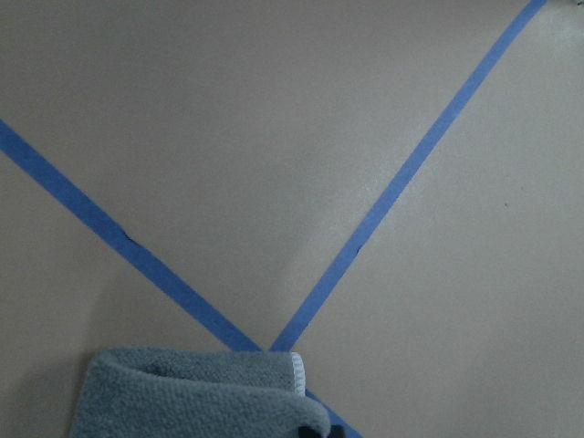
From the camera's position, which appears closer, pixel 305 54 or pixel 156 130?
pixel 156 130

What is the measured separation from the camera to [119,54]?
21.5 centimetres

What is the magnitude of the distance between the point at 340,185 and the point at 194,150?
8.7 centimetres

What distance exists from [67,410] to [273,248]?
0.122 metres

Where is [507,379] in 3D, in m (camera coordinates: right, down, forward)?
(0.145, 0.106, 0.283)

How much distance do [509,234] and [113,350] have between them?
0.261 m

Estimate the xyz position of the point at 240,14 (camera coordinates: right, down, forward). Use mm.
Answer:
(-29, -118, 241)

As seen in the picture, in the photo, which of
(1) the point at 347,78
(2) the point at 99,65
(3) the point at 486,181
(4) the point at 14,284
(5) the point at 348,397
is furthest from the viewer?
(3) the point at 486,181

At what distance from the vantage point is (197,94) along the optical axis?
22.7 centimetres

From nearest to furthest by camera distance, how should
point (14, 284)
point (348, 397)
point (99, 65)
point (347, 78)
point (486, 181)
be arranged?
point (14, 284)
point (99, 65)
point (348, 397)
point (347, 78)
point (486, 181)

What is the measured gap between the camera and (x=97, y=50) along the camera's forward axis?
21.1 cm

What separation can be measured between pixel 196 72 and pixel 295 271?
121 millimetres

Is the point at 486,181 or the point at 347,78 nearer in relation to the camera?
the point at 347,78

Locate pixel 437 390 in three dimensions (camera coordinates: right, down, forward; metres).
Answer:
(0.090, 0.105, 0.263)

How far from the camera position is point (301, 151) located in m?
0.246

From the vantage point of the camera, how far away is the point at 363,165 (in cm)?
26.0

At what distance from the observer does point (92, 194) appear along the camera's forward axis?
8.01 inches

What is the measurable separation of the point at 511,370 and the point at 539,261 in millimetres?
81

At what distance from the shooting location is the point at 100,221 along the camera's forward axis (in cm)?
20.3

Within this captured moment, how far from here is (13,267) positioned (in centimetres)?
18.8

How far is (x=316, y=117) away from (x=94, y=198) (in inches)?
5.11

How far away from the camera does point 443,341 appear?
26.8cm

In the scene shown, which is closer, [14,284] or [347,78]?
[14,284]
